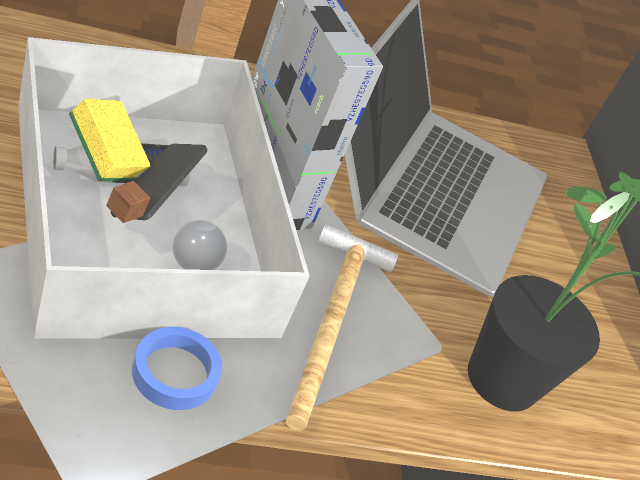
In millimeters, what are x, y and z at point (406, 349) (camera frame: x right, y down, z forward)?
(113, 142, 1330)

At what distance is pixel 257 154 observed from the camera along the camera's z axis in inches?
54.00

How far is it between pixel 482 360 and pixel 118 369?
45.1 cm

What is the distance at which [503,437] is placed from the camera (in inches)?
50.41

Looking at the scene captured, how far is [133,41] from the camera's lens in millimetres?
1599

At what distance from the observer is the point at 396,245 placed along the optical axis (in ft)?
4.802

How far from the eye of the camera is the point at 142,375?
3.759 ft

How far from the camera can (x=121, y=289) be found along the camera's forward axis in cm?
113.5

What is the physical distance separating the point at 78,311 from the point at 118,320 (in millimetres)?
50

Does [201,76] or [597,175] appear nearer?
[201,76]

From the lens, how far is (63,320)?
1.152 metres

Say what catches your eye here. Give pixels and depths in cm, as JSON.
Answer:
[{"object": "laptop", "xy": [434, 172], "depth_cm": 158.7}, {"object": "box", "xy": [312, 96], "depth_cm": 128.5}]

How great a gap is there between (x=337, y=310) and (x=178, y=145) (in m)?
0.303

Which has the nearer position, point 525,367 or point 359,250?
point 525,367

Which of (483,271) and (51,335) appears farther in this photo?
(483,271)

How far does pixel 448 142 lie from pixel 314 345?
531 millimetres

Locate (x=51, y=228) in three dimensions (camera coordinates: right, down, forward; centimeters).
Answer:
(-33.6, -1.4, 128.0)

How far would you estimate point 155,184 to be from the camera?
129.3 cm
